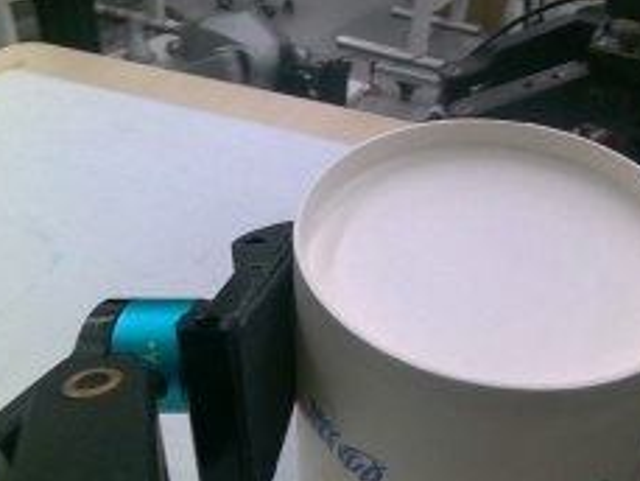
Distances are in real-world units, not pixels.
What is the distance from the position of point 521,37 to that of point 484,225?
0.443 feet

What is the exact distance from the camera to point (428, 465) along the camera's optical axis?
7.5 cm

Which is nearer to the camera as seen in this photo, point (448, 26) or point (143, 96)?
point (143, 96)

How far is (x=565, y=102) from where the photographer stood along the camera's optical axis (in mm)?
185

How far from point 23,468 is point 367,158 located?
62 mm

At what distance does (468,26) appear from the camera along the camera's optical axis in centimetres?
320.0

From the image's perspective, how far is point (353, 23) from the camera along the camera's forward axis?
122.83 inches

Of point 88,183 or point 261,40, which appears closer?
point 88,183

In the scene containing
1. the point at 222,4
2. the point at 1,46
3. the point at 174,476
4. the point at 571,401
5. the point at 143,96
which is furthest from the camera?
the point at 222,4

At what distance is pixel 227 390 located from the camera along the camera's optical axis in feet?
0.255

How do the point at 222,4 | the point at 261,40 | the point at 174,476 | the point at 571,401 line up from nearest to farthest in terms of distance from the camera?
the point at 571,401 < the point at 174,476 < the point at 261,40 < the point at 222,4

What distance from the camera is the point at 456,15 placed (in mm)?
3257

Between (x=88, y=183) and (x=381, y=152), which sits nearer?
(x=381, y=152)

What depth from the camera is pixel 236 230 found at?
14.84 inches

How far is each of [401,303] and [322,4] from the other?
3.540m

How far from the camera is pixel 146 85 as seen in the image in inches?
22.69

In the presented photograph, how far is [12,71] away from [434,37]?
2731mm

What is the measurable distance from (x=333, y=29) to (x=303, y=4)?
0.438m

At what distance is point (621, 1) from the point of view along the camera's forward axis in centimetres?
17.2

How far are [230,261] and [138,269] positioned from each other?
0.047 meters

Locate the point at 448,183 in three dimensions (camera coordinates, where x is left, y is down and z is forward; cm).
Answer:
(-2.1, -0.9, 9.6)

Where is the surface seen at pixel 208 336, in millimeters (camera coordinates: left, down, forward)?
(13, 12, 76)

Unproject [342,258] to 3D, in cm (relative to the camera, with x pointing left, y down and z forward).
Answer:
(-0.3, 0.3, 8.5)
